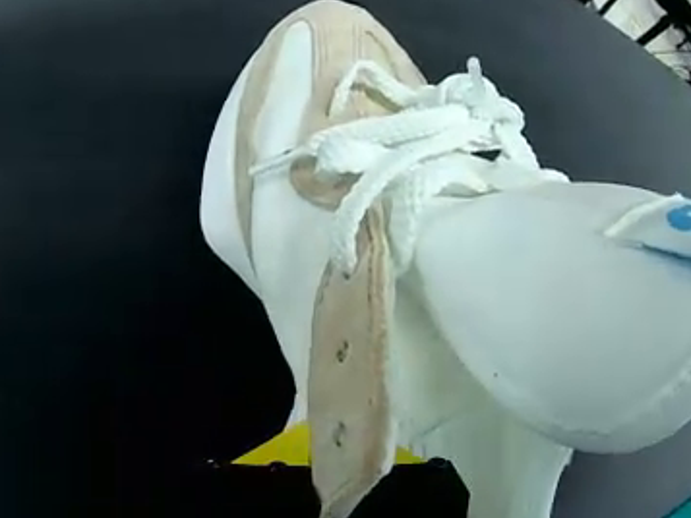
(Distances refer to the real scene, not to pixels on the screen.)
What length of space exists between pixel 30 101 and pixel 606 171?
0.479 m

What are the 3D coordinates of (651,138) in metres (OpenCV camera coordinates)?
(0.381, -0.151, 0.387)

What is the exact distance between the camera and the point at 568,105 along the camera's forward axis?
33.6 cm

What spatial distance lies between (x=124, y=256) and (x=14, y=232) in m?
0.075

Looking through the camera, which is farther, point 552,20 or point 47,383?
point 552,20

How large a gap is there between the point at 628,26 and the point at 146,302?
350.7cm

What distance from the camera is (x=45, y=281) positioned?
178 mm

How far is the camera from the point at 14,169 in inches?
7.24

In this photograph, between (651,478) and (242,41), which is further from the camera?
(651,478)

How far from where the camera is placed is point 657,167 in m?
0.373

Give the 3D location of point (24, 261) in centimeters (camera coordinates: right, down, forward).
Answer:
(-17.8, 0.1, 17.6)

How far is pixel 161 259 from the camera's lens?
20.1 cm

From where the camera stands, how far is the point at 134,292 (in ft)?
0.631

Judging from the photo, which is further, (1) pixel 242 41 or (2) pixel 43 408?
(1) pixel 242 41

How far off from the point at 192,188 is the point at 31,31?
201mm

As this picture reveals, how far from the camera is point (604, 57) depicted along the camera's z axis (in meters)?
0.400

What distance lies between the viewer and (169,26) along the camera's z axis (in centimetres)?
23.5

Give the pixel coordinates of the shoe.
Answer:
[490, 277]

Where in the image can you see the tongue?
[587, 302]
